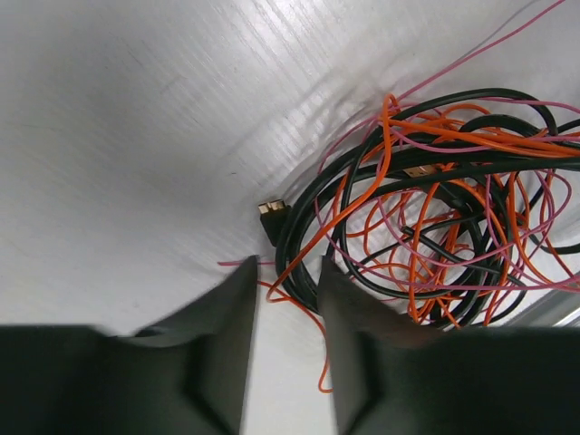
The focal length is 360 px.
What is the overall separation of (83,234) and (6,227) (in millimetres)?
29

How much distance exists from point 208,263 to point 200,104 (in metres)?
0.07

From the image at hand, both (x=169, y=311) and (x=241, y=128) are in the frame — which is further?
(x=169, y=311)

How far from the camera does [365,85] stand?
0.15 m

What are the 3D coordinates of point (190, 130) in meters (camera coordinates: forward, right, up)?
(0.140, -0.040, 0.037)

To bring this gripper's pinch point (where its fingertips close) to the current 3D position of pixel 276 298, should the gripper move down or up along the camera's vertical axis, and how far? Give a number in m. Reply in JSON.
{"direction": "down", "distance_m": 0.024}

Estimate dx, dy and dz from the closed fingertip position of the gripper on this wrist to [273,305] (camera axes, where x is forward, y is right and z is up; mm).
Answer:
(48, -9, -29)

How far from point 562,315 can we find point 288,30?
29.2 cm

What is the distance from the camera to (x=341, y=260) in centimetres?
18.2

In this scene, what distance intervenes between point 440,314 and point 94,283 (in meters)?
0.19

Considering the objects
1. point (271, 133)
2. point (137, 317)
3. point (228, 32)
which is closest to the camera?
point (228, 32)

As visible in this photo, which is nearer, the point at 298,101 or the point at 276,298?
the point at 298,101

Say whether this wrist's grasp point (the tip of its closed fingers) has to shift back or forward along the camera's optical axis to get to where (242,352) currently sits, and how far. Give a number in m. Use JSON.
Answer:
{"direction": "back", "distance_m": 0.058}

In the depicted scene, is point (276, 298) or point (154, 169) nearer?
point (154, 169)

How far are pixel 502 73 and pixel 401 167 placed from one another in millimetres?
67

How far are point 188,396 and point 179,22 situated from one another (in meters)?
0.12

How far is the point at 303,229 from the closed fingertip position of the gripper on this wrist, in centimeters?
2.0

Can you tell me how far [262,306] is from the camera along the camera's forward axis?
7.70 inches

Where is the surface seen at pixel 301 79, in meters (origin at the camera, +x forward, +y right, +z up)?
(0.140, 0.004, 0.057)

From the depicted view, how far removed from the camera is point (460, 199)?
0.16 meters

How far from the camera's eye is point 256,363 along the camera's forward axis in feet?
0.72

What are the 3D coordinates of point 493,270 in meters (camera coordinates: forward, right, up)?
(0.184, 0.105, -0.025)

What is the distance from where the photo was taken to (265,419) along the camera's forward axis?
0.824ft

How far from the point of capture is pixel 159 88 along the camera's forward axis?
0.429ft

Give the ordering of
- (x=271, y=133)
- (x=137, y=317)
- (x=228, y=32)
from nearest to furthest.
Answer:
(x=228, y=32) → (x=271, y=133) → (x=137, y=317)

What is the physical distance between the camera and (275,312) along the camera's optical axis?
0.656 feet

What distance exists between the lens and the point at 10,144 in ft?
0.43
